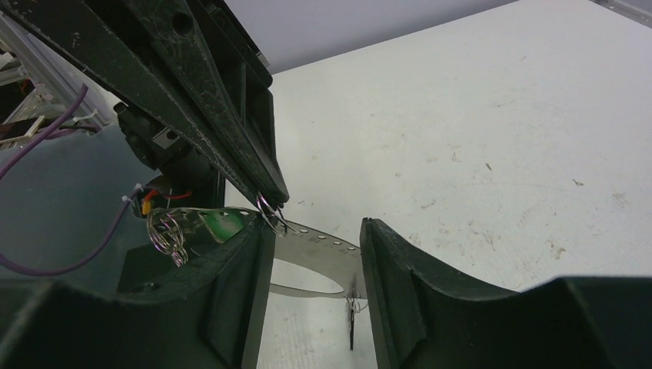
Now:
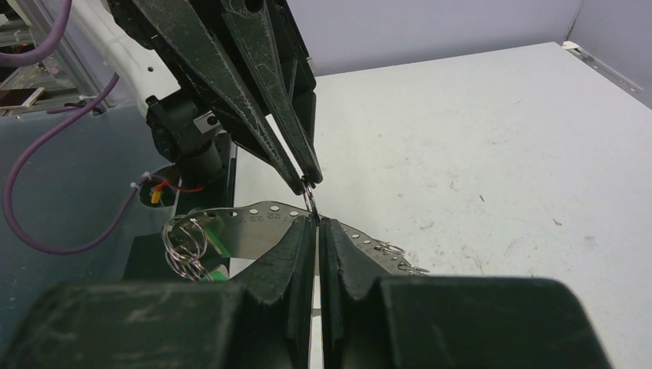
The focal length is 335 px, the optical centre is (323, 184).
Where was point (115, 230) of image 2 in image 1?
[109, 245]
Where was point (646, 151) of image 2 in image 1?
out of view
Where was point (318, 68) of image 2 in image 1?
[306, 56]
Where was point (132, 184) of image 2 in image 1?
[124, 198]
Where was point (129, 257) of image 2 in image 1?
[122, 271]
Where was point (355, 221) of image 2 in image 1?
[349, 209]
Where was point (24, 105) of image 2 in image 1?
[27, 135]
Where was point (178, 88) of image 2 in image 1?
hidden
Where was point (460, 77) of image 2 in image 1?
[457, 42]
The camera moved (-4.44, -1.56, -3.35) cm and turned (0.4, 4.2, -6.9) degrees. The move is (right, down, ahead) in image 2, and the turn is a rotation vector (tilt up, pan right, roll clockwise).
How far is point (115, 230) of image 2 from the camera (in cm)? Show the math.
Same point in image 1: (109, 245)
Lens distortion: small
With the camera's turn undone = (109, 245) rotated by (-0.4, -4.2, 6.9) degrees = (66, 222)
Parallax in x = 66 - 115 = -49 px
Pixels from centre = 66 - 323 = -257 px
Depth = (focal length * move right - pixels from centre * move ahead) / parallax = (335 * (-4.44) - (-257) * (-3.35)) / (-49) = (-1487.4 - 860.95) / (-49) = -2348.35 / (-49) = 47.9 cm
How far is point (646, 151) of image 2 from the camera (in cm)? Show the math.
Same point in image 1: out of view, so can't triangulate
Depth: about 49.6 cm
